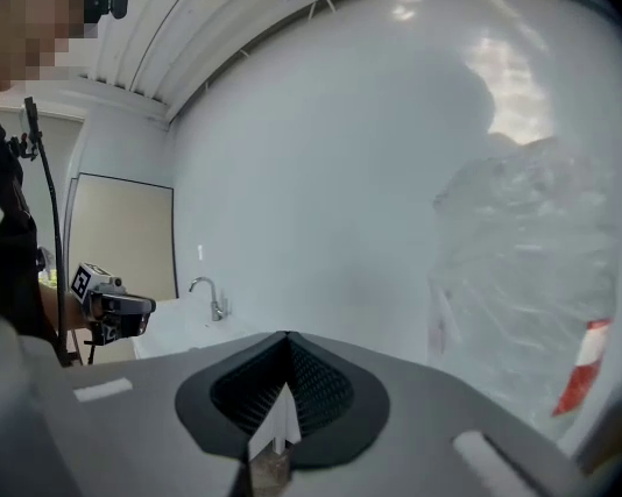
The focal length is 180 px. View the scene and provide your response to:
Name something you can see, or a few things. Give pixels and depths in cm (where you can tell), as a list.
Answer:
- bottle (528, 278)
- faucet (214, 306): 89.6 cm

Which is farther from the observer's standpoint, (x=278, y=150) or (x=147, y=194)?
(x=147, y=194)

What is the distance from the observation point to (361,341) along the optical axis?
56.0cm

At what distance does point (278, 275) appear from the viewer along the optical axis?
2.411ft

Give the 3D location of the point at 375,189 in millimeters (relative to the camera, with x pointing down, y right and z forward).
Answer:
(-190, 211, 543)

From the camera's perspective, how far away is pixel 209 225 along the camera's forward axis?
1024mm

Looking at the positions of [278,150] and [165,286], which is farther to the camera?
[165,286]

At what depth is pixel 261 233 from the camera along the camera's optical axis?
0.783 meters

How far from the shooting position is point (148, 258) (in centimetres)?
114.3

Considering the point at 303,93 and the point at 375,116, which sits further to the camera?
the point at 303,93

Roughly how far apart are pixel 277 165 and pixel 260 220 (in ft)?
0.869

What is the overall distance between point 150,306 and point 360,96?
0.910 m

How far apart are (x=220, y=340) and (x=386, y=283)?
2.569ft

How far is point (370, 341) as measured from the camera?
54.5cm

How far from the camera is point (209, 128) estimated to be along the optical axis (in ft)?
3.541

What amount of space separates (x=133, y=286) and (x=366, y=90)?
1.959m

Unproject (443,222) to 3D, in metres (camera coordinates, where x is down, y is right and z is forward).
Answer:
(-0.035, 0.191, 0.225)

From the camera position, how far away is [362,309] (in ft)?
1.844
